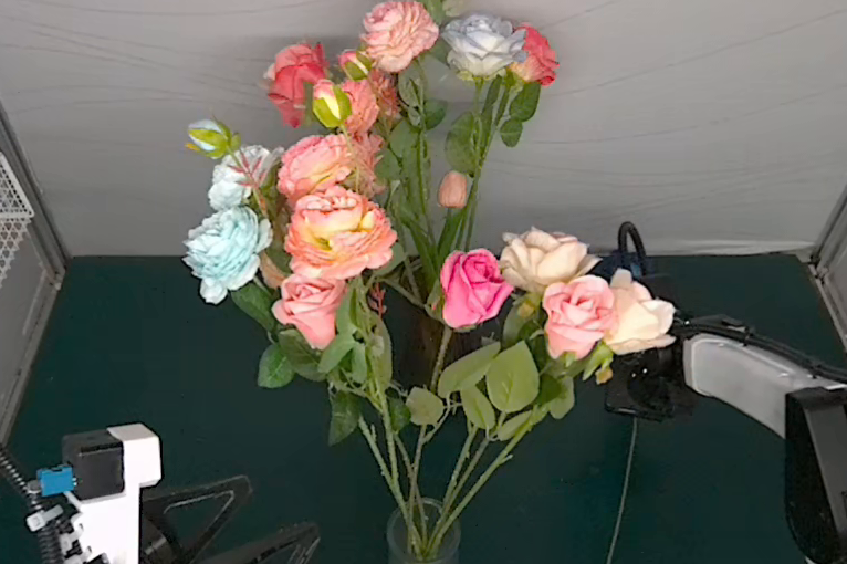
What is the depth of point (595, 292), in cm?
61.1
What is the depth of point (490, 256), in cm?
60.8
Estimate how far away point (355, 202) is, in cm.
57.6
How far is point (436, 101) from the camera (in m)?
0.844
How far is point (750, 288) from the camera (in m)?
1.229
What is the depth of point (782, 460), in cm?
61.1
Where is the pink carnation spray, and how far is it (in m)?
(372, 96), 0.802 m
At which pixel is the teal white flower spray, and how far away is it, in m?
(226, 252), 0.596 m
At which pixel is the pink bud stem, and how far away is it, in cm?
(452, 192), 90.3 cm
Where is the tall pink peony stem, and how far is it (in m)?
(400, 38), 0.760 m
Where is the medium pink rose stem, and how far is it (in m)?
(317, 338), 0.608 m
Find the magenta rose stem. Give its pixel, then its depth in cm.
(476, 286), 58.3 cm
